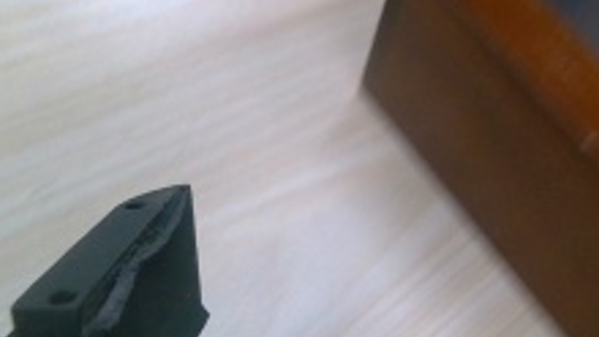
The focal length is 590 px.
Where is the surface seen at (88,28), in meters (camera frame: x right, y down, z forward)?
(-0.071, -0.048, 0.208)

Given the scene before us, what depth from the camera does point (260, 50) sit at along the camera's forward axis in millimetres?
213

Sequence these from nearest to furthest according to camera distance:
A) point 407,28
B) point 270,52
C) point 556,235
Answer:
point 556,235, point 407,28, point 270,52

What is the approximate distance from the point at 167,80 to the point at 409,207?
90 millimetres

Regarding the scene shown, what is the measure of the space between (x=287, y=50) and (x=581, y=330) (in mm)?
134

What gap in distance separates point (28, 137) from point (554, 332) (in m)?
0.168

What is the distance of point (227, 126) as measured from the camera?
0.638 ft

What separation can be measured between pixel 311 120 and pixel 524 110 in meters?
0.073

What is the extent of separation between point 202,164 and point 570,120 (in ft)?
0.350

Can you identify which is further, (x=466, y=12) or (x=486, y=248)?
(x=486, y=248)

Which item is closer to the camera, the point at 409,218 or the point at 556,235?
the point at 556,235

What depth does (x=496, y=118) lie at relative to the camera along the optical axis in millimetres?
161

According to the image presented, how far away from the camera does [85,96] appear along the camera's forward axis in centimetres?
19.4

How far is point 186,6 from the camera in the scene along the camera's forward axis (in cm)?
22.0

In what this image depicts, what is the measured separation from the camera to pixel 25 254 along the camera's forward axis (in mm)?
165

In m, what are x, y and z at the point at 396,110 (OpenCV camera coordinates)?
(0.033, -0.020, 0.196)

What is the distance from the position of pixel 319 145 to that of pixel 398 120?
0.092 ft

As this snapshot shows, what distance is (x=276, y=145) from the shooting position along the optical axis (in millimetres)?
193

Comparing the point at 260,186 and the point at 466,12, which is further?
the point at 260,186

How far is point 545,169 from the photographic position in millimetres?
153

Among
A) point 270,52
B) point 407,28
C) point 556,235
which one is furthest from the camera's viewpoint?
point 270,52

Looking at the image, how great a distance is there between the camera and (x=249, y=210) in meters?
0.179

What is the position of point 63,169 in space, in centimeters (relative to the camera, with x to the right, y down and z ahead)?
(-6.8, 0.0, 18.0)
